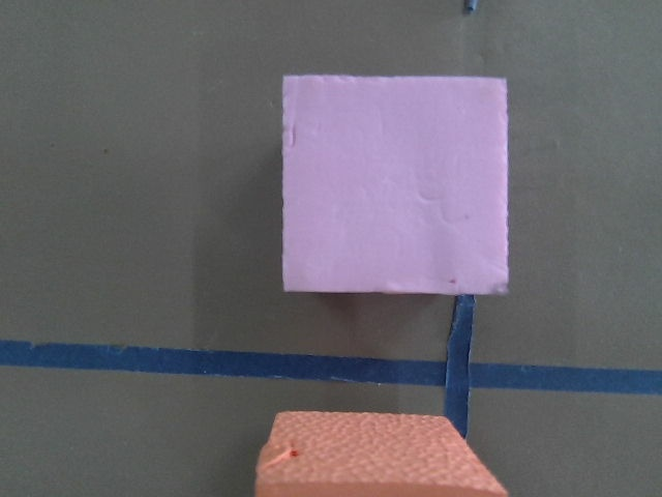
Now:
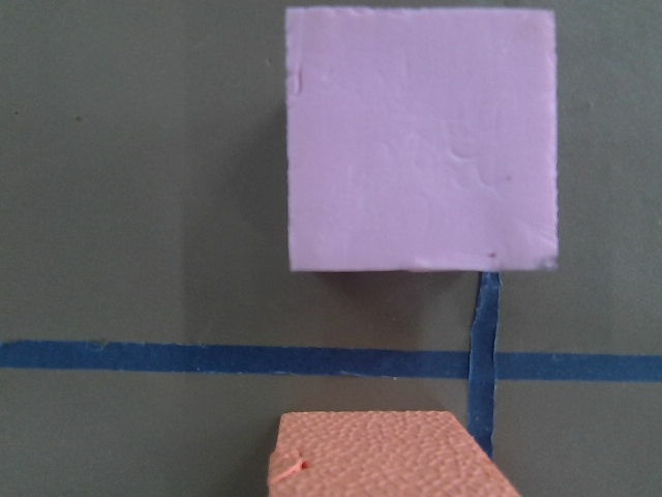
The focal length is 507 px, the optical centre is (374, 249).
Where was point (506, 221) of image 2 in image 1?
[464, 252]
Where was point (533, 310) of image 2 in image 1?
[503, 325]
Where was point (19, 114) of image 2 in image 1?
[55, 146]
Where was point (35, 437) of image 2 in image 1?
[61, 429]
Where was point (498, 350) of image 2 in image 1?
[472, 361]
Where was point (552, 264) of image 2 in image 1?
[504, 289]
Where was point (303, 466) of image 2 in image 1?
[293, 454]
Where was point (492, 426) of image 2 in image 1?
[466, 428]
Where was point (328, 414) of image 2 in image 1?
[322, 413]
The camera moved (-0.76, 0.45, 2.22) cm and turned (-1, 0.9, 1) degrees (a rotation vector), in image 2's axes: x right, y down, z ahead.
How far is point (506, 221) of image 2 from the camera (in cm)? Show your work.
Same point in image 1: (464, 252)
Lens distortion: small
With the camera's turn undone = (464, 252) rotated by (1, -0.9, -1) degrees = (456, 242)
Shift in x = 456 - 506 = -50 px
Pixels from centre = 456 - 374 = 82 px
Depth = (focal length × move right - pixels from centre × move ahead) / shift = (507 × (-0.76) - 82 × 2.22) / (-50) = (-385.32 - 182.04) / (-50) = -567.36 / (-50) = 11.3 cm
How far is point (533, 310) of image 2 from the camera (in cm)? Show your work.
Same point in image 1: (503, 325)
Lens distortion: small
With the camera's turn undone = (503, 325) rotated by (1, -0.9, -1) degrees = (495, 314)
Shift in x = 495 - 533 = -38 px
Pixels from centre = 495 - 374 = 121 px
Depth = (focal length × move right - pixels from centre × move ahead) / shift = (507 × (-0.76) - 121 × 2.22) / (-38) = (-385.32 - 268.62) / (-38) = -653.94 / (-38) = 17.2 cm
